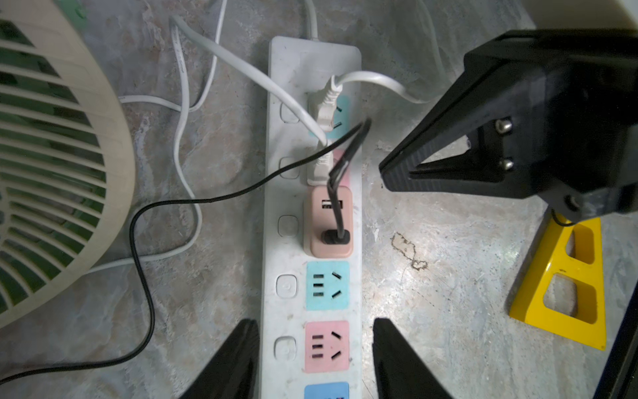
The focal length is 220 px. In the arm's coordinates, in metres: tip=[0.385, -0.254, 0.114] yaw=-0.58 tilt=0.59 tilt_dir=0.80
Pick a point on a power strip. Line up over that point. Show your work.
Power strip: at (311, 301)
Spot straight below the gripper: (303, 284)
Error right in the image: about 0.006 m
Error up in the image: about -0.011 m
Image right, in the arm's axes = (cos(yaw), sin(yaw)) = (cos(-0.58), sin(-0.58)) = (0.836, -0.548)
Image up, in the arm's axes = (-sin(yaw), cos(yaw)) = (0.548, 0.836)
Move = error right * image right + error up * image up = 0.006 * (0.836, -0.548) + (-0.011) * (0.548, 0.836) = (-0.001, -0.012) m
New position = tip + move = (0.385, -0.254) + (-0.001, -0.012) = (0.384, -0.266) m
Length of the move = sqrt((-0.001)^2 + (-0.012)^2) = 0.012 m
Already lined up (within 0.02 m)? 0.012 < 0.02, so yes
